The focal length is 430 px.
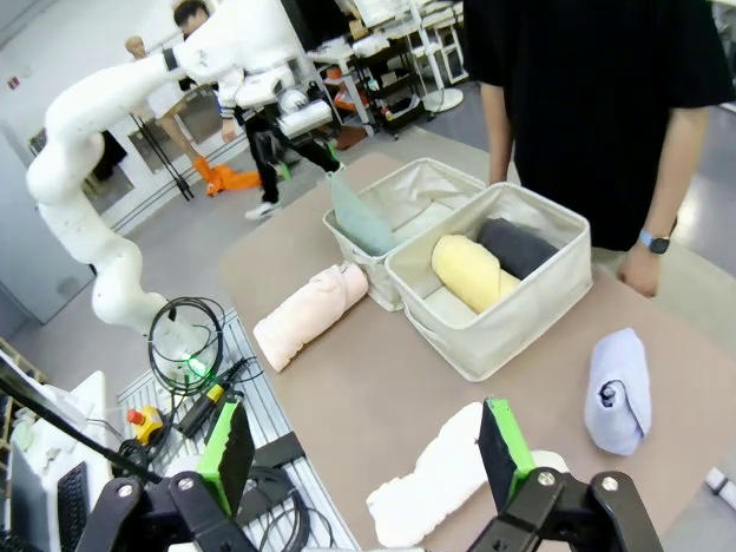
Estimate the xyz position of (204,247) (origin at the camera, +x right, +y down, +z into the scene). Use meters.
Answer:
(-1.282, -0.229, 3.196)

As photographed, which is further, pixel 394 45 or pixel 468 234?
pixel 394 45

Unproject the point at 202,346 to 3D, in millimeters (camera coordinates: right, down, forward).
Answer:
(-444, 187, 1080)

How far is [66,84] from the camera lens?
10.240ft

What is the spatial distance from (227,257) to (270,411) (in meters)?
0.466

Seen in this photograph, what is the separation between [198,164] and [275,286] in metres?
3.180

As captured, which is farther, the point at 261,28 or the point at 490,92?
the point at 490,92

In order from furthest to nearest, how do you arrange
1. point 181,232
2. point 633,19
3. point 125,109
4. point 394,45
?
point 181,232
point 394,45
point 125,109
point 633,19

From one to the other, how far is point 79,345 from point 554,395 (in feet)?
12.006

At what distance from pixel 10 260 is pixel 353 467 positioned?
4.471 metres

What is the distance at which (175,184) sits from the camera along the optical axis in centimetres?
419.4

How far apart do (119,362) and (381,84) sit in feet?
9.306

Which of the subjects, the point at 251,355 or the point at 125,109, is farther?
the point at 251,355

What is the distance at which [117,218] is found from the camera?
158.40 inches

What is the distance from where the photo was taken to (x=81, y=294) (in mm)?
3678

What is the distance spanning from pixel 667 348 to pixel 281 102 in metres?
0.704

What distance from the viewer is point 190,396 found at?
3.343ft

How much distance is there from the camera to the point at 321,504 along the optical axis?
0.728 metres

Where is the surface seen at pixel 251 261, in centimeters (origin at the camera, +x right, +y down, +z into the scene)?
(-30.8, -4.0, 110.7)

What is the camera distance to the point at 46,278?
11.590ft

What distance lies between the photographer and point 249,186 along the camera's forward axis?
3.664 m

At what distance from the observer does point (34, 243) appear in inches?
131.34

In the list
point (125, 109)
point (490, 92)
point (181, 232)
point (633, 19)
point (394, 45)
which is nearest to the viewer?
point (633, 19)
